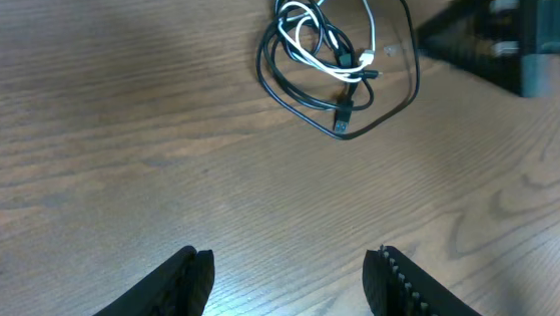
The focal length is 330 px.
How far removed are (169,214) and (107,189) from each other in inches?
2.17

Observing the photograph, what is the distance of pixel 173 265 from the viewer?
0.081 metres

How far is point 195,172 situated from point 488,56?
0.243 m

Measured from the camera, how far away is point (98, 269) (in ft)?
0.877

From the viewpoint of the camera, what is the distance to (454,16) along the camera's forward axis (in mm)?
176

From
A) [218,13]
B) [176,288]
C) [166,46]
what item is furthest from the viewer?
[218,13]

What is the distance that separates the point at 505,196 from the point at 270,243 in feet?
1.094

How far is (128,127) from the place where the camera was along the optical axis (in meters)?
0.293

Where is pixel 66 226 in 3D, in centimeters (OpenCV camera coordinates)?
(-17.1, 5.4, 26.5)

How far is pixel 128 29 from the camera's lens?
307 mm

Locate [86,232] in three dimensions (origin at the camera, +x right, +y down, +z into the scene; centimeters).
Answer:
(-15.7, 6.0, 26.9)

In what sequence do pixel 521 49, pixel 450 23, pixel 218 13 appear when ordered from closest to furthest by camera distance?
1. pixel 521 49
2. pixel 450 23
3. pixel 218 13

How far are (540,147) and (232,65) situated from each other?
46.4 centimetres

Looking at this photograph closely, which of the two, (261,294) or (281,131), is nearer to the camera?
(261,294)

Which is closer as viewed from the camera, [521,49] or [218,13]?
[521,49]

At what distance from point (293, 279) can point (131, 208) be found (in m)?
0.162

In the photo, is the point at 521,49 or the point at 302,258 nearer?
the point at 521,49

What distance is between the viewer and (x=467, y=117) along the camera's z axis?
430 mm

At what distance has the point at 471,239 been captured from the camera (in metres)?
0.397

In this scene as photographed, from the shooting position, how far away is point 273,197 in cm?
32.5

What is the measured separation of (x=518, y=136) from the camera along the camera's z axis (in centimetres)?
45.7

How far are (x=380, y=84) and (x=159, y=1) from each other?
10.25 inches

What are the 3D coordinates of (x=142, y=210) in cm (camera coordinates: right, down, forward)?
(-11.8, 4.5, 28.5)
